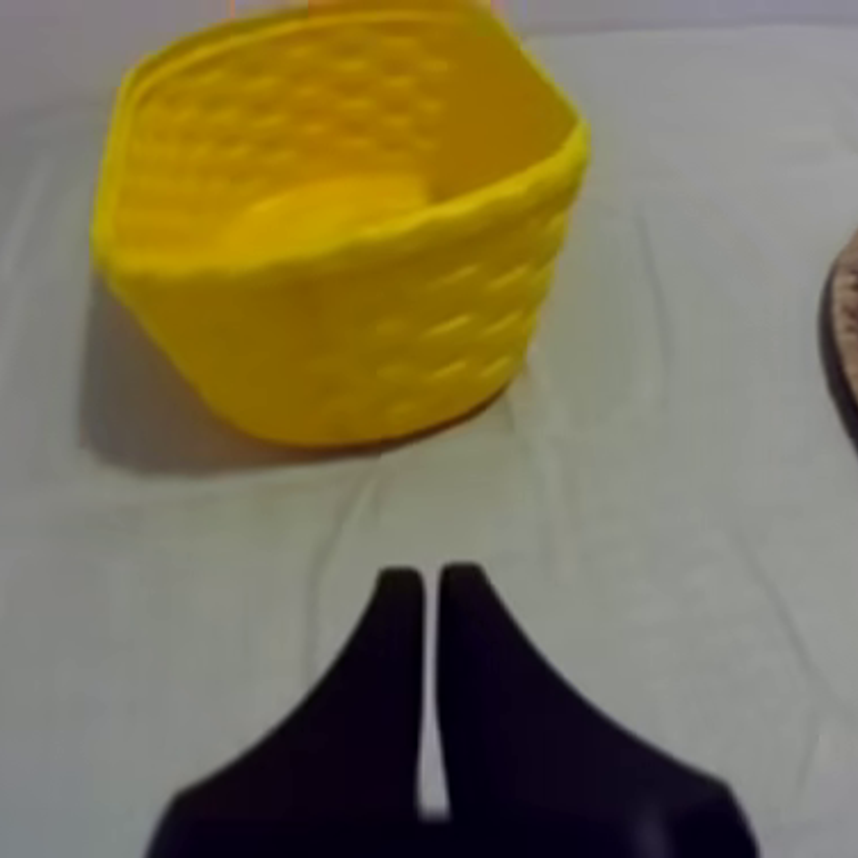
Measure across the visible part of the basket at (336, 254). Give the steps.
Actual size ≈ 17.5 cm
Edge pixels: (92, 224), (567, 224)
Apparent size = 567 - 92 = 475 px
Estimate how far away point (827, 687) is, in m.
0.27
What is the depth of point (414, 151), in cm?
48.4
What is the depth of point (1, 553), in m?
0.34
